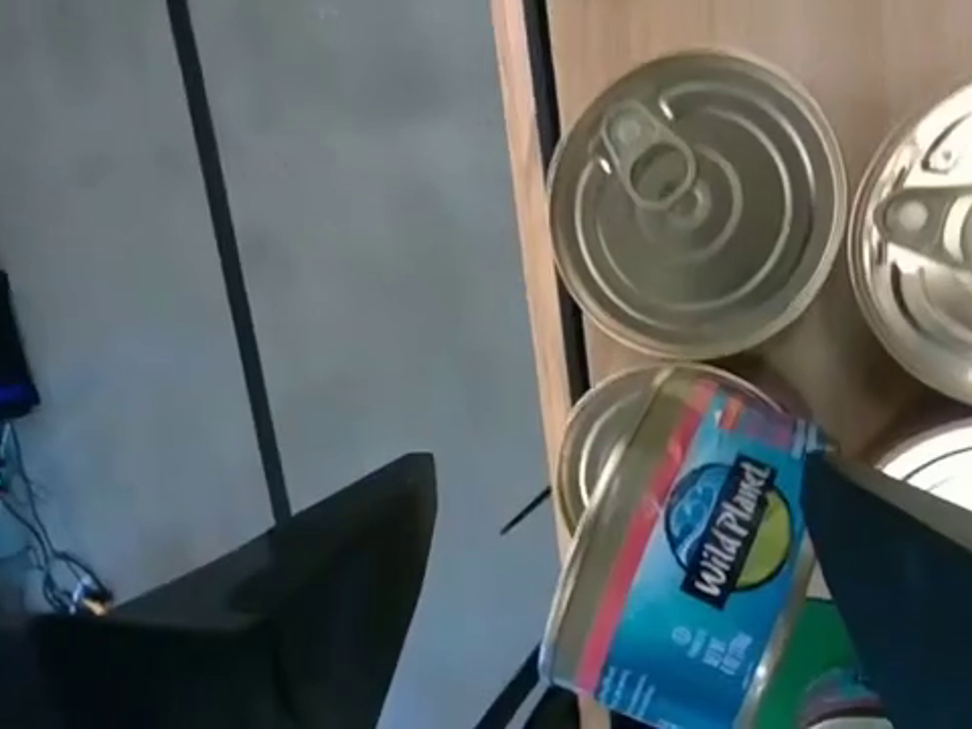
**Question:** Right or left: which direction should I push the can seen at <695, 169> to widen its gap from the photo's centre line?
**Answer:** right

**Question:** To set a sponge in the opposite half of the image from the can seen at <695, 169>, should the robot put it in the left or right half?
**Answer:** left

